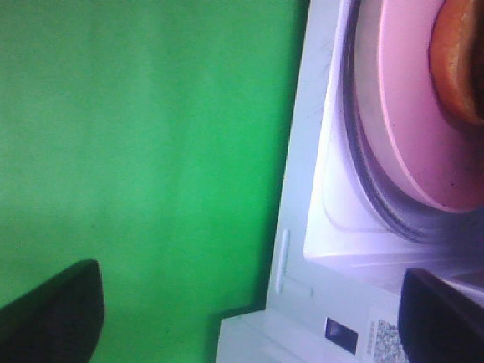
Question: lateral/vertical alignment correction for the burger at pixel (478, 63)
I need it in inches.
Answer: right: 6.2 / up: 1.8

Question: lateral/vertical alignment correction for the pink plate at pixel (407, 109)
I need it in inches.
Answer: right: 4.2 / up: 0.7

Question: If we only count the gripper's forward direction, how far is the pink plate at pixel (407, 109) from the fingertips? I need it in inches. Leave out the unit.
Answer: 7.3

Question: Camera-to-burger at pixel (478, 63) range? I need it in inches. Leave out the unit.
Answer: 11.5

